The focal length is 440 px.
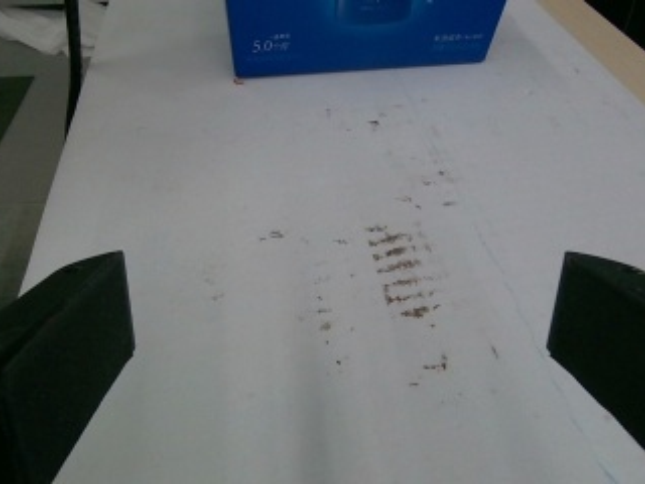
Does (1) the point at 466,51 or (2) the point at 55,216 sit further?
(1) the point at 466,51

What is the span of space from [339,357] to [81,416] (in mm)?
183

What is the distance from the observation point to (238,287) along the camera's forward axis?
0.27m

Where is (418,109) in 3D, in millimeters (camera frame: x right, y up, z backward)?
(83, 115, -387)

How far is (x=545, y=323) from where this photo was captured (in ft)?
0.86

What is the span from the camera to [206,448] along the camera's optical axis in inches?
8.32

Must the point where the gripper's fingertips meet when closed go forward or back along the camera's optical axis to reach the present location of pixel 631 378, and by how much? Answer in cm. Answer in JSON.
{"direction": "back", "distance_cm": 3.5}

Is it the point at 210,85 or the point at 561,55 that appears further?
the point at 561,55

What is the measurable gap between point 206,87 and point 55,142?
1.19 metres

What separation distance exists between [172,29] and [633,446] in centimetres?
51.6

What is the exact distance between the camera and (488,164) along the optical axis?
1.137 ft

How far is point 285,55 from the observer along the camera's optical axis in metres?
0.40

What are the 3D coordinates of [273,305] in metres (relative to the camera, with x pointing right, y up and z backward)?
(-0.030, -0.038, -0.262)

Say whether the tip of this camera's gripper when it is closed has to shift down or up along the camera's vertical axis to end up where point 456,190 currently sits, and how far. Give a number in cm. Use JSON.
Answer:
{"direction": "up", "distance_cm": 4.4}

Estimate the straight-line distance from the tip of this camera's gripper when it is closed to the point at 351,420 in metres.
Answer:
0.14

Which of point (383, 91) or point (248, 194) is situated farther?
point (383, 91)

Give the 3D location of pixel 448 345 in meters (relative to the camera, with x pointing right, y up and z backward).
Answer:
(0.071, -0.059, -0.251)

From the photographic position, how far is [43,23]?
1.65 metres

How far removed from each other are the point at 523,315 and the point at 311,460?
0.15m

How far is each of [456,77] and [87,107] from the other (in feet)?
1.11

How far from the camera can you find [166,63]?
1.385 feet

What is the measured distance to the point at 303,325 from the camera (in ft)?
0.84

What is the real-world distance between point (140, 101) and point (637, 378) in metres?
0.40

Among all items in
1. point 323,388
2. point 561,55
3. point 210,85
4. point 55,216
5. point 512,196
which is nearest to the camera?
point 323,388

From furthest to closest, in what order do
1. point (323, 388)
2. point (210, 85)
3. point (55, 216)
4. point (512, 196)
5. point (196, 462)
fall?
1. point (210, 85)
2. point (512, 196)
3. point (55, 216)
4. point (323, 388)
5. point (196, 462)

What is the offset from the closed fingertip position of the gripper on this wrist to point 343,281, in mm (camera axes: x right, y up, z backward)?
(10, -18, -162)

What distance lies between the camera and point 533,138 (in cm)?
36.8
